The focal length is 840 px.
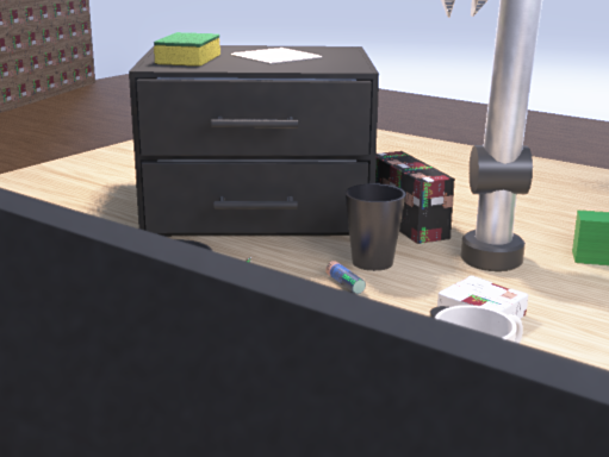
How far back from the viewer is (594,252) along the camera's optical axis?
3.877 feet

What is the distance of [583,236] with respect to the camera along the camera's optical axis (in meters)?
1.177

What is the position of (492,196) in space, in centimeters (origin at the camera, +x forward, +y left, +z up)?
(114.2, -25.9, 4.4)

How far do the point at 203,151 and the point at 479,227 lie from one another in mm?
414

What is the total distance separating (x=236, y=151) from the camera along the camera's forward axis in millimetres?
1226

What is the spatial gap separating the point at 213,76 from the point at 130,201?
0.337 m

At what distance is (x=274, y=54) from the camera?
1345 millimetres

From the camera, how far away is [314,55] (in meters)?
1.339

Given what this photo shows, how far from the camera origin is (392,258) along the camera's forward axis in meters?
1.170

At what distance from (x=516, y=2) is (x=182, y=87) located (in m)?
0.472

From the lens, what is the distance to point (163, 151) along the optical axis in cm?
122.3

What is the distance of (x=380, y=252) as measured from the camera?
3.772ft

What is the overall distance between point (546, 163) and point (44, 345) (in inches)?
56.29

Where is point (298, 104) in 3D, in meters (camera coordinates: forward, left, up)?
(1.204, 0.009, 0.179)

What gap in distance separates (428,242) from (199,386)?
0.947 metres

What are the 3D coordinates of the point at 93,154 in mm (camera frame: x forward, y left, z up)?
(1718, 430, 152)

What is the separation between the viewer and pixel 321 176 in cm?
124.3

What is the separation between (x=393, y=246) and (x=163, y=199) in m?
0.352
